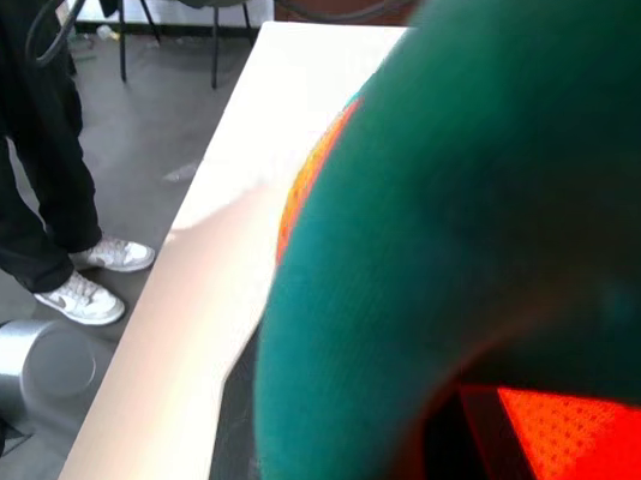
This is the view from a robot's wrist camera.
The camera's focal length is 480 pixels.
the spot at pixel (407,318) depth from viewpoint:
0.054 metres
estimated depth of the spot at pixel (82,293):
1.015 metres
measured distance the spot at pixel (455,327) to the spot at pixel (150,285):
0.286 metres
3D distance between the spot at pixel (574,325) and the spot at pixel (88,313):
1.103 metres
